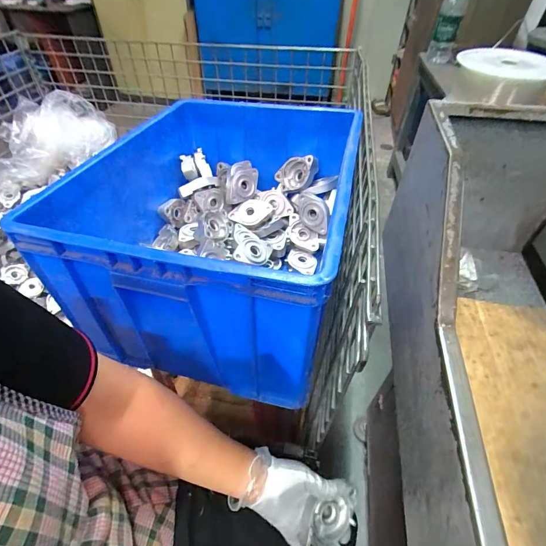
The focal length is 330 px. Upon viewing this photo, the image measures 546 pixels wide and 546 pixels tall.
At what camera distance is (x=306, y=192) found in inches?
28.99

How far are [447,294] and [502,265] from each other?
1.217ft

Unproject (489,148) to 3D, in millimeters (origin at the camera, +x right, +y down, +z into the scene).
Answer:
(326, -189, 505)

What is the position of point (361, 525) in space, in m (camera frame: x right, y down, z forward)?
(0.243, 0.700, 0.926)

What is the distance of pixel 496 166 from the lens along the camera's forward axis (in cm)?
52.4

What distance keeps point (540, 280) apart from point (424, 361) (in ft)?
1.490

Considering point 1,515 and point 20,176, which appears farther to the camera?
point 20,176

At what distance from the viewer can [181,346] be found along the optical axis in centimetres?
49.4

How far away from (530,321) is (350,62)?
100.7 cm

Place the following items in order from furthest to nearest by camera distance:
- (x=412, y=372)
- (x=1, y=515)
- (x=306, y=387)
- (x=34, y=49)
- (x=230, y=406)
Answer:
(x=34, y=49)
(x=230, y=406)
(x=306, y=387)
(x=412, y=372)
(x=1, y=515)

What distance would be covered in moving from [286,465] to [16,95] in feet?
4.688

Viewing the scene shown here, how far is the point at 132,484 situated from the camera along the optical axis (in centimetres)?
40.8

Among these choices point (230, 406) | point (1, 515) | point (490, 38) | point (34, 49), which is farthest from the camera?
point (490, 38)

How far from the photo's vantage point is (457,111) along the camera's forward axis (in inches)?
18.20

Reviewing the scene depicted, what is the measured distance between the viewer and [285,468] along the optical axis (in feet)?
1.465

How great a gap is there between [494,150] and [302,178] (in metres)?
0.359

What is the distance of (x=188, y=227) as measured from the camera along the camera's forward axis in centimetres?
73.5

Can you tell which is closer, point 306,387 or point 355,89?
point 306,387

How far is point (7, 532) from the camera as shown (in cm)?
17.6

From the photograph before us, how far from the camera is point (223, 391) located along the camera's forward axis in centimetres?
101.2

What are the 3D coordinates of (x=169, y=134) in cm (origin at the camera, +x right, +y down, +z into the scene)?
(-23.1, -30.9, 71.6)

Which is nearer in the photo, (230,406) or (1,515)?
(1,515)

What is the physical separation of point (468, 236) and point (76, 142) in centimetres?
123.7
